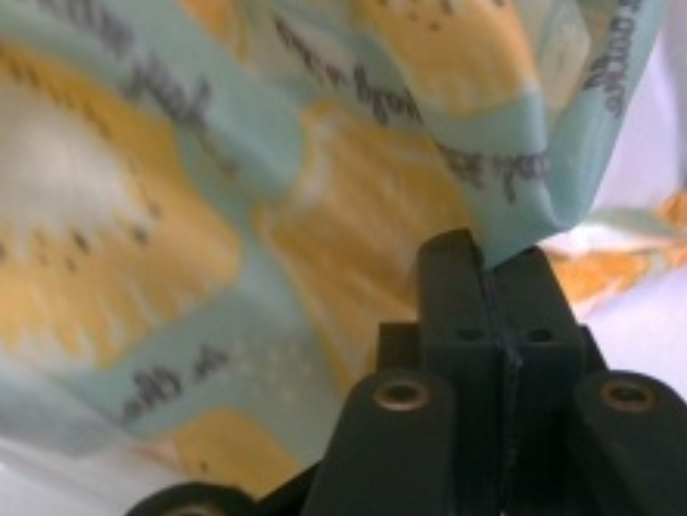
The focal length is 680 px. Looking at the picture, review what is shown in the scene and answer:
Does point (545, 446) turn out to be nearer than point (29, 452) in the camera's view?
Yes

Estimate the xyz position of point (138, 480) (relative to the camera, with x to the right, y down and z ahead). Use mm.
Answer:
(-30, 32, 102)

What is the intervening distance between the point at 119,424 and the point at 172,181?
0.132 ft

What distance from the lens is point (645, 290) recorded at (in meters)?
0.18

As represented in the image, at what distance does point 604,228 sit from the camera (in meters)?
0.17

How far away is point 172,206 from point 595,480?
8.0 centimetres

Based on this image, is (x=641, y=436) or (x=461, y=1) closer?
(x=641, y=436)

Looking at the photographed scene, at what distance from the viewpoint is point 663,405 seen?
68 millimetres

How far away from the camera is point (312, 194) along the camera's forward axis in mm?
126

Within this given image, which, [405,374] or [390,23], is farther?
[390,23]

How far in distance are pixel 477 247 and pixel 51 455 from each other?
82 millimetres

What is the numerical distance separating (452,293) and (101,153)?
0.06 metres

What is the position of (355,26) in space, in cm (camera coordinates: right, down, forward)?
(0.3, -4.4, 12.7)

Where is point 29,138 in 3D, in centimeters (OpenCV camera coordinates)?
(-4.8, -1.8, 10.8)

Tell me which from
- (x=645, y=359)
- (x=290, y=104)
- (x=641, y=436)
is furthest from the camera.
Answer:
(x=645, y=359)

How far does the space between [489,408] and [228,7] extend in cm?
8.7

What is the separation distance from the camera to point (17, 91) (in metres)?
0.11

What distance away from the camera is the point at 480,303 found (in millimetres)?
89

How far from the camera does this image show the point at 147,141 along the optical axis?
11.7cm

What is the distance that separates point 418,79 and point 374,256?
3.5 centimetres

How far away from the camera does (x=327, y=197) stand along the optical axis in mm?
127

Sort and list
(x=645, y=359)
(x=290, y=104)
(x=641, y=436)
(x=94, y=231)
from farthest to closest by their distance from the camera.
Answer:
(x=645, y=359) → (x=290, y=104) → (x=94, y=231) → (x=641, y=436)

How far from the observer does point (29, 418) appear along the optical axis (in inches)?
4.41
